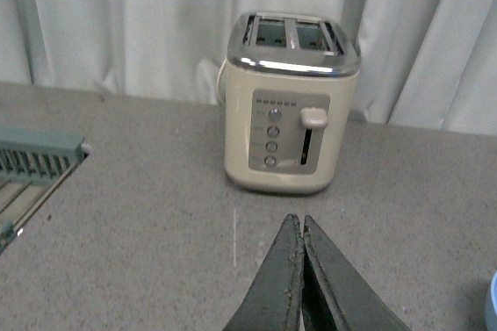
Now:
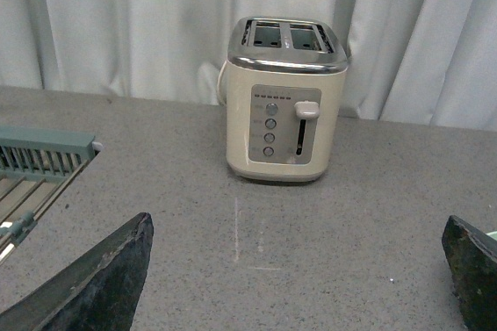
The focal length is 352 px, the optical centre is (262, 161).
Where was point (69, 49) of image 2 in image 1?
[59, 43]
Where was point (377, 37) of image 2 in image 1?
[388, 36]
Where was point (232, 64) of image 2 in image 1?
[232, 65]
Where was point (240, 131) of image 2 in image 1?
[239, 138]
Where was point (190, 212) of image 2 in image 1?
[184, 226]
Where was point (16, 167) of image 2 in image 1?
[0, 168]
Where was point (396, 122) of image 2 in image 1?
[405, 126]
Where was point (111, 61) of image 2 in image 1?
[103, 56]
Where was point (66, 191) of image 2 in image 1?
[50, 200]
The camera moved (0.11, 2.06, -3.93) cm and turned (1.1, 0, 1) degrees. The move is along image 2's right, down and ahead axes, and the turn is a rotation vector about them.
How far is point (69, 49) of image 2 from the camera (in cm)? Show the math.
In image 1: (59, 43)
Lens distortion: small
Corrected for the turn = (59, 43) rotated by (-1.1, 0, -1) degrees = (58, 54)
Disparity in x = 58 - 69 = -11 px
Pixels from centre = 58 - 262 = -204 px
Depth = (focal length × move right - pixels from centre × move ahead) / disparity = (352 × 0.11 - (-204) × (-3.93)) / (-11) = (38.72 - 801.72) / (-11) = -763 / (-11) = 69.4 cm
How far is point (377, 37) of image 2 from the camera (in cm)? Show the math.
In image 1: (388, 36)
Lens distortion: small
Corrected for the turn = (388, 36) rotated by (-1.1, 0, -1) degrees = (385, 41)
Disparity in x = 385 - 377 = 8 px, too small to triangulate
Depth by eye ≈ 60.3 cm
